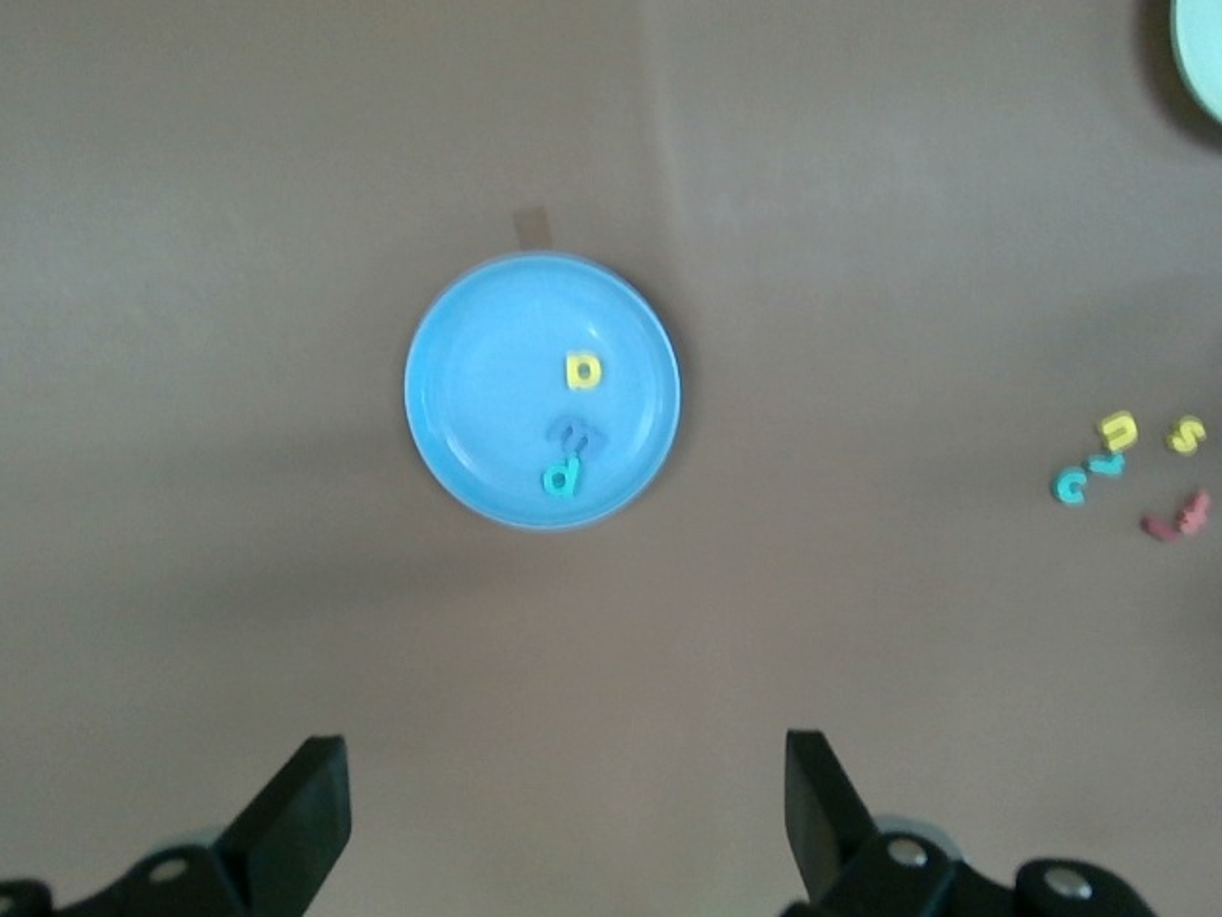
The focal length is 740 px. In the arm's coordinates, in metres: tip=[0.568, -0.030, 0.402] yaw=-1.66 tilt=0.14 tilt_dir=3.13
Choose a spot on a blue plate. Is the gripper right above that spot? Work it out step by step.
Blue plate: pixel (480, 373)
Where the gripper would land: (596, 427)
Offset right in the image ≈ -0.085 m
Offset up in the image ≈ 0.043 m
Image right, in the arm's axes = (cos(yaw), sin(yaw)) = (cos(-1.66), sin(-1.66)) = (-0.089, -0.996)
Image up, in the arm's axes = (-sin(yaw), cos(yaw)) = (0.996, -0.089)
Move = offset right × image right + offset up × image up = -0.085 × (-0.089, -0.996) + 0.043 × (0.996, -0.089) = (0.050, 0.081) m
Target = tip + move = (0.568, -0.030) + (0.050, 0.081) = (0.618, 0.051) m
Distance to move = √(0.050² + 0.081²) = 0.095 m
Lined up (within 0.02 m)? 0.095 ≥ 0.02, so no
